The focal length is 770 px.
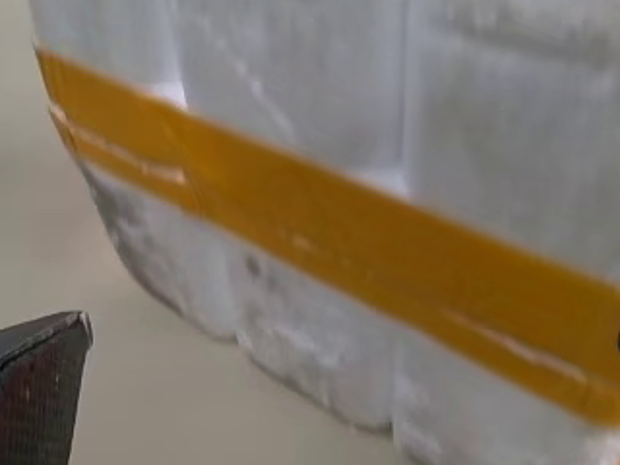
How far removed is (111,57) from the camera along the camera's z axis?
0.253 metres

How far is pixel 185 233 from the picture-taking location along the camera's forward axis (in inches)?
11.24

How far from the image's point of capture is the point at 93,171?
30.8 cm

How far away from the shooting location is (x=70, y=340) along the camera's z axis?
0.093m

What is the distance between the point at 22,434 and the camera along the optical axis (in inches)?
2.93

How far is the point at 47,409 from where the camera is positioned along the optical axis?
8.2 cm
